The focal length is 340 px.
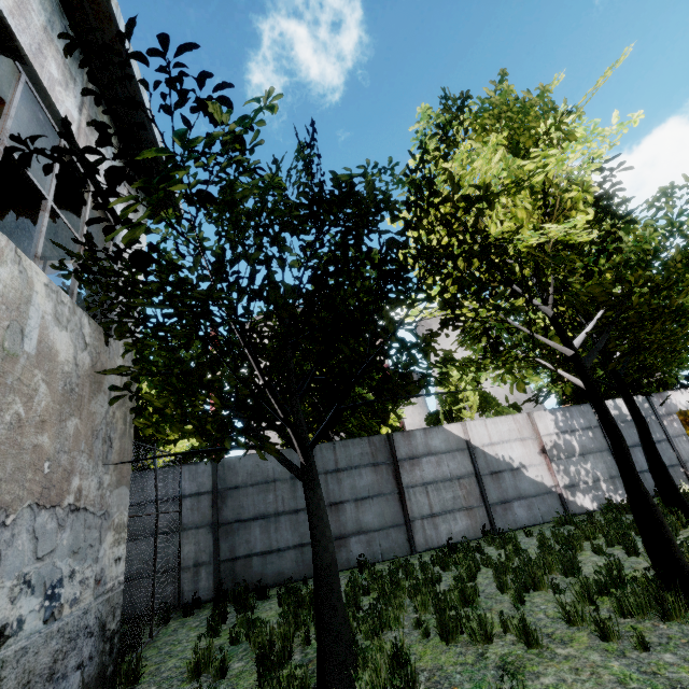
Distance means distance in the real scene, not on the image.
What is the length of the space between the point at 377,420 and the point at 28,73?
14.1m

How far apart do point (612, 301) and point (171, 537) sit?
1200cm

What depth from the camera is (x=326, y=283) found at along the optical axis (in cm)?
633

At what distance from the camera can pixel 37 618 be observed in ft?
12.4

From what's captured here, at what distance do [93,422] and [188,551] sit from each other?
6.53 meters

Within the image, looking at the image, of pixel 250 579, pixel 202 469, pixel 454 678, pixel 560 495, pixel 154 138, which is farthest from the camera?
pixel 560 495

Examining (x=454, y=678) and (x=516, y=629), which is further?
(x=516, y=629)

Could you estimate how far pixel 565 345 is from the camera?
6.07 meters

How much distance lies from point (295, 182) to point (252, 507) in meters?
9.26

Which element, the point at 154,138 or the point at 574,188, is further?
the point at 154,138

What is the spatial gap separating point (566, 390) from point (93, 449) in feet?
39.9

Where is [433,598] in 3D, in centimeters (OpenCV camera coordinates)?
(156, 446, 605)

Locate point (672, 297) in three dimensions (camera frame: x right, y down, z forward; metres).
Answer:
(5.29, -0.76, 5.55)

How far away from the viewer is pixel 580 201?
497 cm

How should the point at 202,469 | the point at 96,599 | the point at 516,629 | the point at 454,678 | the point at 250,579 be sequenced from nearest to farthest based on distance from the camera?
1. the point at 454,678
2. the point at 516,629
3. the point at 96,599
4. the point at 250,579
5. the point at 202,469

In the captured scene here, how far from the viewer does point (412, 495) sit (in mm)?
11422

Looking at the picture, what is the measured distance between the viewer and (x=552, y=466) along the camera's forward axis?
1263cm

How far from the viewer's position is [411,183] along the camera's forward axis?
422 centimetres

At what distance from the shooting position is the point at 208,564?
32.0 ft

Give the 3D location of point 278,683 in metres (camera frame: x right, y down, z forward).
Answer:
(-0.81, 4.17, 4.24)

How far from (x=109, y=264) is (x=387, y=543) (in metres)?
10.5

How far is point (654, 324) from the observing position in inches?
222
